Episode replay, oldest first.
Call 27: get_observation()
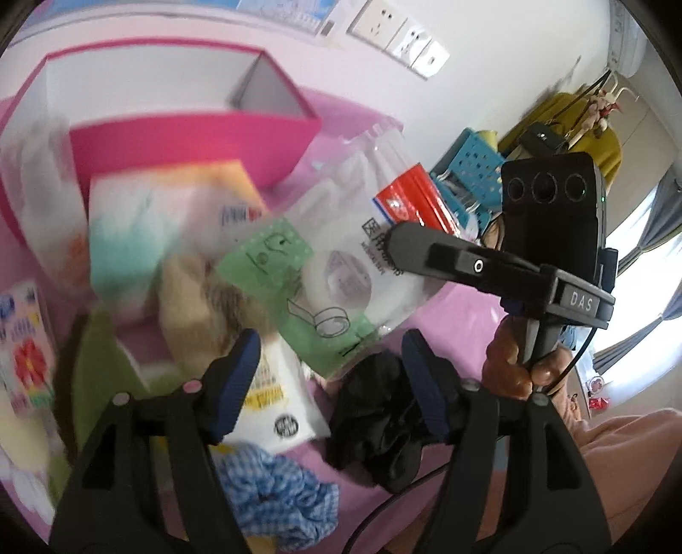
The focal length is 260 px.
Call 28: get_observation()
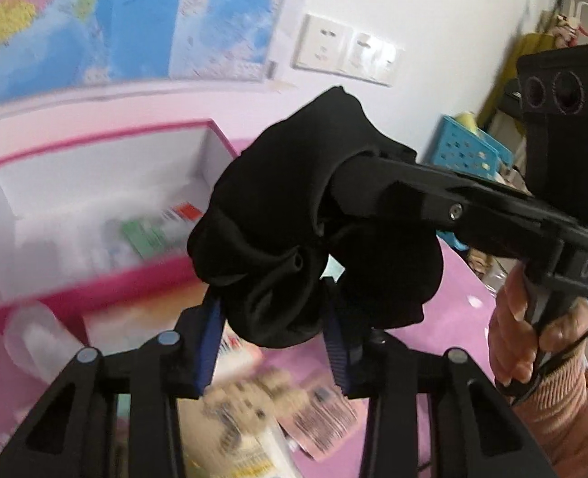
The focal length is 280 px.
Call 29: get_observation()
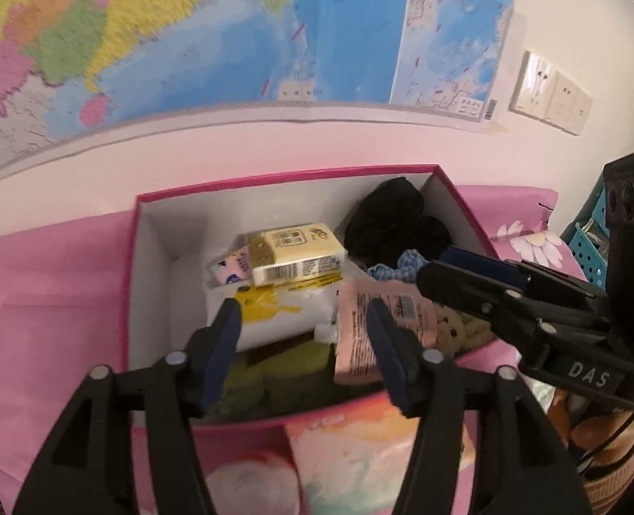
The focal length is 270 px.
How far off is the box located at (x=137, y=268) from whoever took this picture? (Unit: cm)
16.7 centimeters
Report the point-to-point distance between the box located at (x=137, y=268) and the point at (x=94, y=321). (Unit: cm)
13.6 centimeters
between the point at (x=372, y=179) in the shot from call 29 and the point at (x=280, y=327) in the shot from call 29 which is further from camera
the point at (x=372, y=179) in the shot from call 29
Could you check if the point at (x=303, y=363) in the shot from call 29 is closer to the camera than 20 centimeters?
yes
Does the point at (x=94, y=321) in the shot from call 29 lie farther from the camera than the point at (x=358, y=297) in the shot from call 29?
yes
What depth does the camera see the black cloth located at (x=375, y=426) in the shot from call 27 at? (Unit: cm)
14.9 centimeters
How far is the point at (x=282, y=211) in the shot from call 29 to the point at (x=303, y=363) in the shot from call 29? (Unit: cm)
13.7 centimeters
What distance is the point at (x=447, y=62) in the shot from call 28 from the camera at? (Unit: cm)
52.3 centimeters
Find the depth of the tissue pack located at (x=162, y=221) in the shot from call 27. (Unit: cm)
12.8 centimeters
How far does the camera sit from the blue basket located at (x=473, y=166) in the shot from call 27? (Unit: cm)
71.9 centimeters
